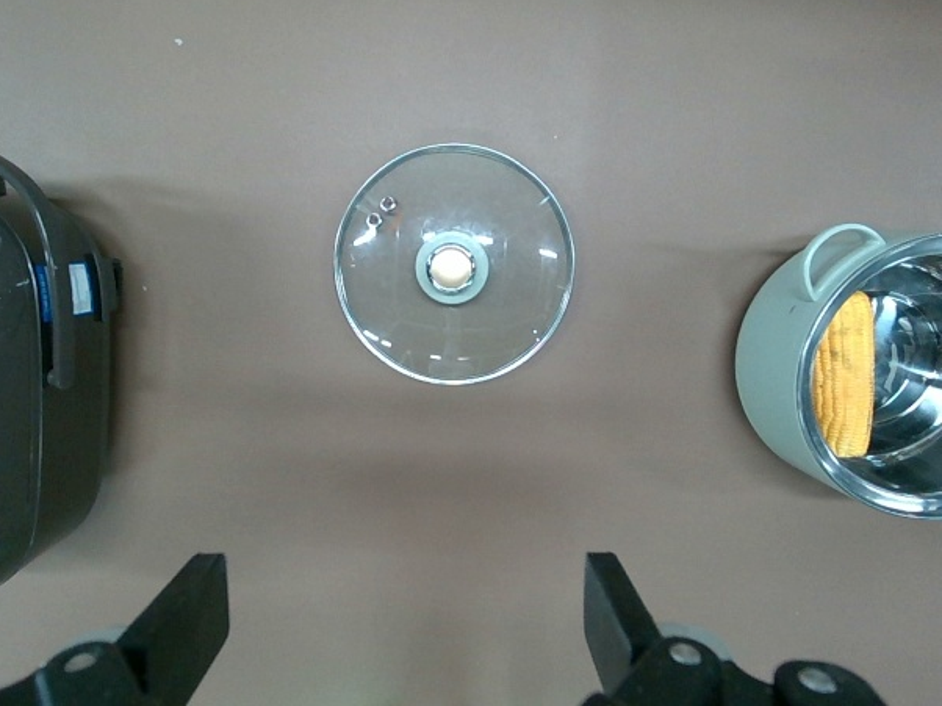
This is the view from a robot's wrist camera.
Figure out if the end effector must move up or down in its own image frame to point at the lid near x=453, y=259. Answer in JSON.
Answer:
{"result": "up"}
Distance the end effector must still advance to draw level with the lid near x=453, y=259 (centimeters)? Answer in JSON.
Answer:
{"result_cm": 41.9}
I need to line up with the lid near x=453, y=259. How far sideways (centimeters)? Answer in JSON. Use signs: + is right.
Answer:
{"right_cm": 1.6}
